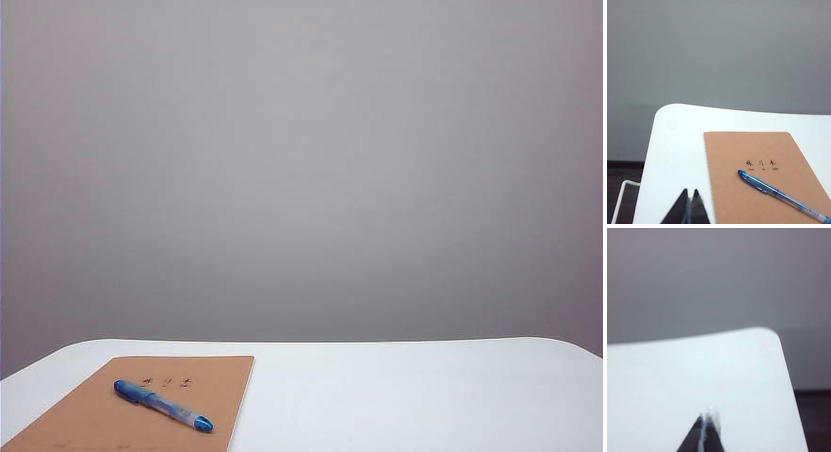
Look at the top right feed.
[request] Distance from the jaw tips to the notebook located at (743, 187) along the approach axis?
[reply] Roughly 0.165 m
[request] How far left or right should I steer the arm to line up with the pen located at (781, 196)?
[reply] 0.112 m right
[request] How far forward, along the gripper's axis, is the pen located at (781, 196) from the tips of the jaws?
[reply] Roughly 0.151 m
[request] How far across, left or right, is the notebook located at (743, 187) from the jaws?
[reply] 0.059 m right
